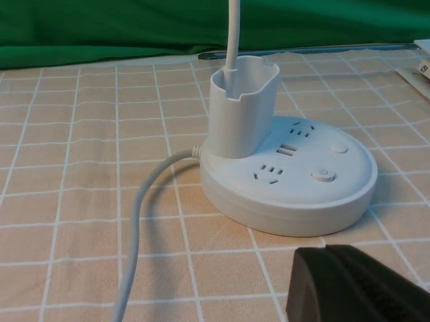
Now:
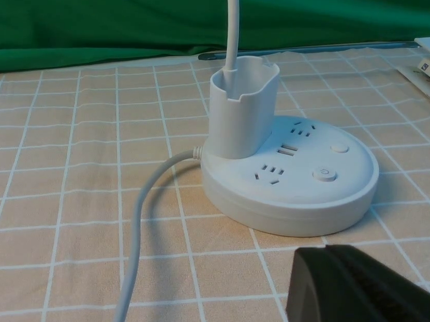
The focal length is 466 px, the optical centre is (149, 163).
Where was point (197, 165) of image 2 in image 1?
[197, 164]
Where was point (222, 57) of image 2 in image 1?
[222, 56]
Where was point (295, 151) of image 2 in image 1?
[294, 151]
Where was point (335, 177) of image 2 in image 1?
[334, 177]
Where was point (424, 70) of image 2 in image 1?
[423, 72]
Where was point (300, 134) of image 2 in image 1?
[300, 134]
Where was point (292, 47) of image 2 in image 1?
[291, 48]
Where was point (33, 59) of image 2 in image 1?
[33, 57]
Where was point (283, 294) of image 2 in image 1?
[282, 294]
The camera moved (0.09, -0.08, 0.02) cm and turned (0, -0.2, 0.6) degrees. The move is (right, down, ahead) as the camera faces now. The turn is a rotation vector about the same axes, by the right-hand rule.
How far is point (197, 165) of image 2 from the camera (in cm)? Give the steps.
In image 1: (197, 164)
Lens distortion: small
Corrected for the turn = (197, 164) rotated by (0, 0.2, -0.6) degrees = (199, 163)
Shift in x = 199 - 197 = 2 px, too small to triangulate
Depth ≈ 41.1 cm
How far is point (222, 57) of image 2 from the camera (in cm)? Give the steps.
In image 1: (222, 56)
Lens distortion: small
Corrected for the turn = (222, 56) rotated by (0, 0.2, -0.6) degrees = (223, 55)
Shift in y = 55 - 57 = -2 px, too small to triangulate
Depth ≈ 59.8 cm
